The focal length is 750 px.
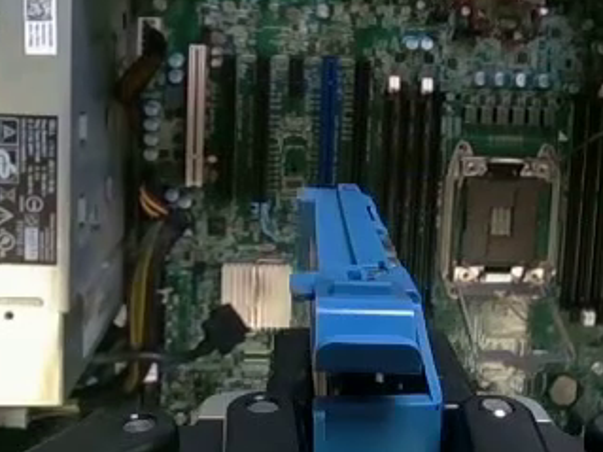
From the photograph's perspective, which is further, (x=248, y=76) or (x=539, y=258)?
(x=539, y=258)

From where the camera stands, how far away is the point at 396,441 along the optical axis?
120 mm

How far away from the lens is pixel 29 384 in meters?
0.334

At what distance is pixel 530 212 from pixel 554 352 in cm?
9.9

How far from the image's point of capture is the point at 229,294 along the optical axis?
473 millimetres

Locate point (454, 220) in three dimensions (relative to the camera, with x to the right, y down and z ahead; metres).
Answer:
(0.100, -0.004, 0.486)

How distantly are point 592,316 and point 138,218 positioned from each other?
0.295m

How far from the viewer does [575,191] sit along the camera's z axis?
0.486 m

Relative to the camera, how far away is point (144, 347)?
0.408 meters

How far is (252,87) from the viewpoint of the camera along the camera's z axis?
0.459 m

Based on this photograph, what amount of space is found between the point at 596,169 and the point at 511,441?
41.9 centimetres

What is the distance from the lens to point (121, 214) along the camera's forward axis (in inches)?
17.30

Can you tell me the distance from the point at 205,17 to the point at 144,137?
0.270 feet

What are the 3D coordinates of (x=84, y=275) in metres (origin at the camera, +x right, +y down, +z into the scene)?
(-0.102, 0.023, 0.354)

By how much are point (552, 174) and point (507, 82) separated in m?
0.068

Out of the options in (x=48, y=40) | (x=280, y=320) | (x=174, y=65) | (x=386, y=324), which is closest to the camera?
(x=386, y=324)

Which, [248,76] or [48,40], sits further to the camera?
[248,76]

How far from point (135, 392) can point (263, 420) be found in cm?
33.5

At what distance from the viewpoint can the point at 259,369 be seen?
19.59 inches

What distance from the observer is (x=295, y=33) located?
45.6cm

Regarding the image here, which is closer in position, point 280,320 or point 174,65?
point 174,65

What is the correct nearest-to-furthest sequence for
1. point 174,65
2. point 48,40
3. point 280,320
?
1. point 48,40
2. point 174,65
3. point 280,320

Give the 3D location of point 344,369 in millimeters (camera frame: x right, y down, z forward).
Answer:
(7, 23, 121)
